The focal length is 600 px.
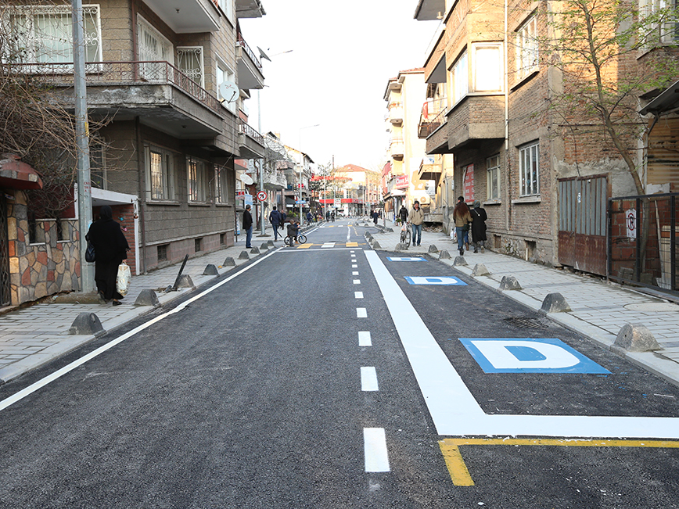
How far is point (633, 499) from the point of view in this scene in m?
3.29

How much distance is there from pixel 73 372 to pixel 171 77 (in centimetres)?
1156

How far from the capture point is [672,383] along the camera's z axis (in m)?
5.55

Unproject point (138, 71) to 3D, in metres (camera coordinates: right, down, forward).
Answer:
(-5.37, -4.88, 16.15)

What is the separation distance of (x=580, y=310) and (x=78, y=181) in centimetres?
895

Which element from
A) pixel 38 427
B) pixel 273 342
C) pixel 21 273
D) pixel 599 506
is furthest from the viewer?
pixel 21 273

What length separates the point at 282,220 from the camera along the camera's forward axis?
127 ft

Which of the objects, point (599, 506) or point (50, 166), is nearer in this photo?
point (599, 506)

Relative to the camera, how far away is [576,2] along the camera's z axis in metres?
12.4

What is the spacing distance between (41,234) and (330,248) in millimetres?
16166

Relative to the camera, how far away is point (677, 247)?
9401mm

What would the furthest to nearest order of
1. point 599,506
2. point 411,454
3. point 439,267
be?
1. point 439,267
2. point 411,454
3. point 599,506

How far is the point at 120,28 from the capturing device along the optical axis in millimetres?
16524

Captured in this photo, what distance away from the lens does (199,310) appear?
10291 mm

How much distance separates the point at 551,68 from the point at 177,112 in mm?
9716

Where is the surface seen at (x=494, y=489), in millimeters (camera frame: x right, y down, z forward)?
(879, 1333, 3420)

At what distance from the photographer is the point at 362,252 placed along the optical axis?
23840 mm

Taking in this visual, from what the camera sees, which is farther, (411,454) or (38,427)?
(38,427)

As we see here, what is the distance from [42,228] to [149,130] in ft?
24.7

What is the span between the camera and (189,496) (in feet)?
11.1

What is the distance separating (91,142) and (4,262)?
3161mm

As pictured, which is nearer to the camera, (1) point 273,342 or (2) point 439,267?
(1) point 273,342

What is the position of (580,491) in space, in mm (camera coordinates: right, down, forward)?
(1355, 1335, 3401)
